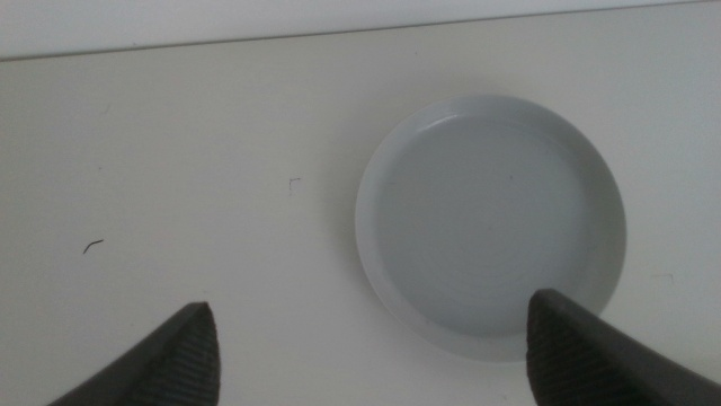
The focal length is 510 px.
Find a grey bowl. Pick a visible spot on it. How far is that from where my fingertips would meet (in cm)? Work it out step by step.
Where the fingertips would meet: pixel (377, 336), depth: about 11.9 cm
Grey bowl: pixel (492, 223), depth: about 37.6 cm
Ahead = object depth - fingertip depth = 37.6 - 11.9 = 25.7 cm
Right of the fingertips: about 9.4 cm
Down from the fingertips: about -1.6 cm
Distance = sqrt(ahead^2 + right^2 + down^2) = sqrt(25.7^2 + 9.4^2 + (-1.6)^2) = 27.4 cm
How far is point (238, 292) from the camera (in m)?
0.36
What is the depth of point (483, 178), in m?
0.39
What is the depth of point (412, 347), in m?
0.35
